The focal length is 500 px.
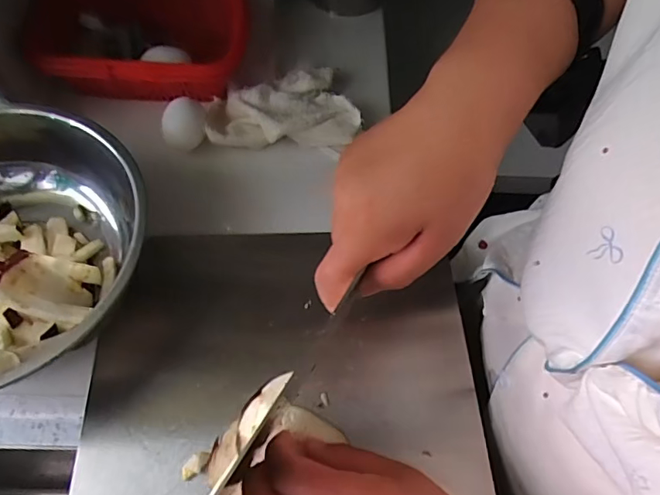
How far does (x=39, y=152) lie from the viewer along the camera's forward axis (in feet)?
1.385

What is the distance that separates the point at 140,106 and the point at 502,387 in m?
0.436

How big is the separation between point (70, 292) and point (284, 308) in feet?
0.605

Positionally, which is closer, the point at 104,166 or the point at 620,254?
the point at 620,254

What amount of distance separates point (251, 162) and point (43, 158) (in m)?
0.180

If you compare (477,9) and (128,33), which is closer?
(477,9)

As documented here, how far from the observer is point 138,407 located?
1.520 feet

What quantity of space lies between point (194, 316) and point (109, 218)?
0.116 metres

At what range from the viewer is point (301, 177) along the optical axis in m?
0.520

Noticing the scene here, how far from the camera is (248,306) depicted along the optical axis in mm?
478

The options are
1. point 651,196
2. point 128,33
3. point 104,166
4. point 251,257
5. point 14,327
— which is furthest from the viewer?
point 128,33

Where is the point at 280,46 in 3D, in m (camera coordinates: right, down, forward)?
(-0.060, -0.247, 0.614)

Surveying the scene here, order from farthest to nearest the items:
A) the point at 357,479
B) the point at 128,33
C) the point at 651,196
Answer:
1. the point at 128,33
2. the point at 357,479
3. the point at 651,196

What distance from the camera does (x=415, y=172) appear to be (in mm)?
263

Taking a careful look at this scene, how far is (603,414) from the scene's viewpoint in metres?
0.234

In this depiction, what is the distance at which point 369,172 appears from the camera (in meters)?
0.272

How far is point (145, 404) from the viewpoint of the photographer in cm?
46.6

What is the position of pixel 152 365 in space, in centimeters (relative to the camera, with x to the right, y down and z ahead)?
(-16.4, 10.9, 46.7)

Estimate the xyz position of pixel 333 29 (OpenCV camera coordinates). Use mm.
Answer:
(5, -268, 617)

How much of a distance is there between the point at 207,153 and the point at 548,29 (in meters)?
0.323

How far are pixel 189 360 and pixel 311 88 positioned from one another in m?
0.295

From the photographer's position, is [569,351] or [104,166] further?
[104,166]

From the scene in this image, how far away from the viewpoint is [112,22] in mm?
535
